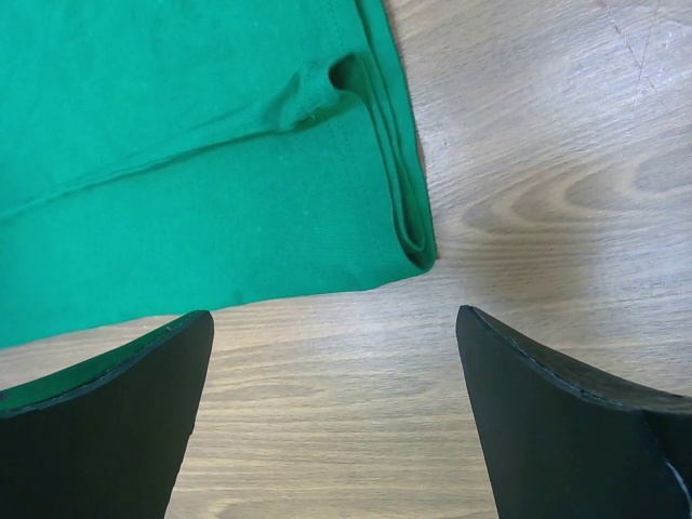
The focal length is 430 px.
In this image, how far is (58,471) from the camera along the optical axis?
0.231ft

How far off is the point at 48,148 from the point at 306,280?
220 mm

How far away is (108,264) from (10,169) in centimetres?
11.7

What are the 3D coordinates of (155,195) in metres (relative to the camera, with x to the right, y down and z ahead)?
(-0.120, -0.042, 0.265)

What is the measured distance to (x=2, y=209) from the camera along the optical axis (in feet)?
1.110

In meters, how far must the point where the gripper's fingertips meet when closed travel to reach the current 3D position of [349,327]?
0.081

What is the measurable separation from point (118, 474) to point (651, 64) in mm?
203

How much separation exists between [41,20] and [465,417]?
0.352 m

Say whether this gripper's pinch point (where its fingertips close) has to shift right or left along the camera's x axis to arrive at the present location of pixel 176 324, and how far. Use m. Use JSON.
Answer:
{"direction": "left", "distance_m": 0.044}

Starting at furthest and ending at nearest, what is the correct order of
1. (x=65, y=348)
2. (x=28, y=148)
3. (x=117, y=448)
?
(x=65, y=348) > (x=28, y=148) > (x=117, y=448)

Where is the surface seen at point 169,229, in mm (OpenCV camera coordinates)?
(-112, -21, 266)

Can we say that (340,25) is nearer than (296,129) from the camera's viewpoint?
Yes

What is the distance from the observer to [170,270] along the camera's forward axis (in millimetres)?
274

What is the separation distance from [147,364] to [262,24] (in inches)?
7.04

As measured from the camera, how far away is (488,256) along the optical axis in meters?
0.189

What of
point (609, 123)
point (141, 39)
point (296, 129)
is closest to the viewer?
point (609, 123)

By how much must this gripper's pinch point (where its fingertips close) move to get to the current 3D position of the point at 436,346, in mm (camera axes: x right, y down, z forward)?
(48, 22, 60)

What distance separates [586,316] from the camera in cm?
17.7

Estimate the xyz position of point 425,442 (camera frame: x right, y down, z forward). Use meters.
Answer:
(0.041, 0.095, 0.225)

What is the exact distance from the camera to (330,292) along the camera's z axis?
0.228 metres

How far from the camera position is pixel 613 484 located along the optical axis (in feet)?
0.207

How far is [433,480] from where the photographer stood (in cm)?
22.8

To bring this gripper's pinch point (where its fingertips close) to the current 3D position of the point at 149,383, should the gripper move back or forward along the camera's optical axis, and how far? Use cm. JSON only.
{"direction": "back", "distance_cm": 4.7}

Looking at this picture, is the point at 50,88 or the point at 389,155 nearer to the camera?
the point at 389,155

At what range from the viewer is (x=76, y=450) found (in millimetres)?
75

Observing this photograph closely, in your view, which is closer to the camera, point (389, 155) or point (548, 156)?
point (548, 156)

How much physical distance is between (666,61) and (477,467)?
7.57 inches
